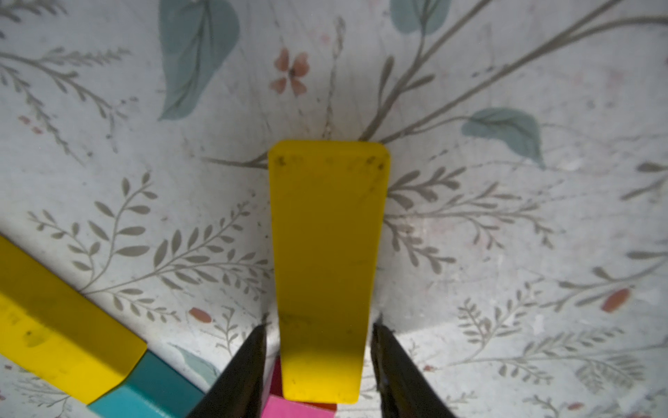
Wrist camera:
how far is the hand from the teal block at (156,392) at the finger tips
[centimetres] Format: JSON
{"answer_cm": 7.7}
